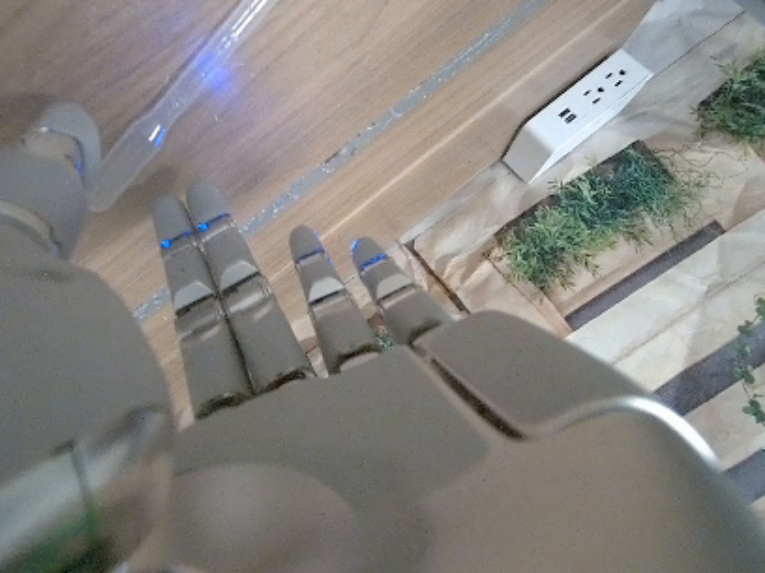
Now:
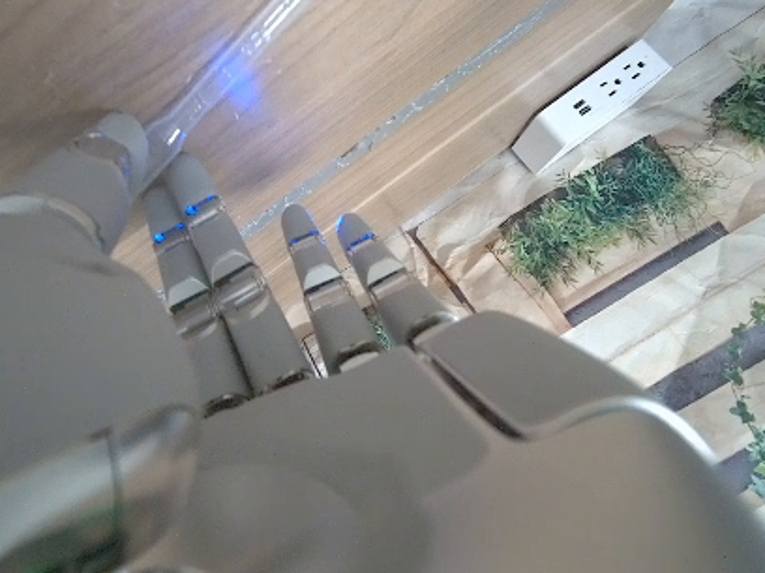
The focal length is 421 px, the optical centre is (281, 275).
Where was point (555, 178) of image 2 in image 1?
[548, 186]
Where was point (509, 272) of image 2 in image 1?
[507, 279]
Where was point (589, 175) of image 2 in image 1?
[581, 181]
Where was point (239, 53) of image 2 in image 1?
[210, 55]
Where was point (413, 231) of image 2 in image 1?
[410, 243]
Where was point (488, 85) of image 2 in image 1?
[466, 92]
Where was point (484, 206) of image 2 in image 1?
[479, 216]
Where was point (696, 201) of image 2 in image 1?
[690, 201]
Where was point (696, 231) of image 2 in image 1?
[693, 231]
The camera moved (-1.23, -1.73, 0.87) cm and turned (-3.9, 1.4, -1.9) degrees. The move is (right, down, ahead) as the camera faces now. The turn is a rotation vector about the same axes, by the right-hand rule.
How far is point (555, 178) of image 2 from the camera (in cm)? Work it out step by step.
Match in image 1: (548, 186)
Lens distortion: small, but non-square pixels can throw off triangulation
Depth ≈ 48.8 cm
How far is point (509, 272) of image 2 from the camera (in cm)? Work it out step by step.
Match in image 1: (507, 279)
Lens distortion: small
With the camera's turn undone = (507, 279) rotated by (3.9, -1.4, 1.9) degrees = (494, 258)
Disparity in x = 494 - 509 = -15 px
Pixels from centre = 494 - 281 = 213 px
Depth = (focal length · move right - pixels from centre · move ahead) / disparity = (421 · (-1.23) - 213 · 0.87) / (-15) = (-517.83 - 185.31) / (-15) = -703.14 / (-15) = 46.9 cm
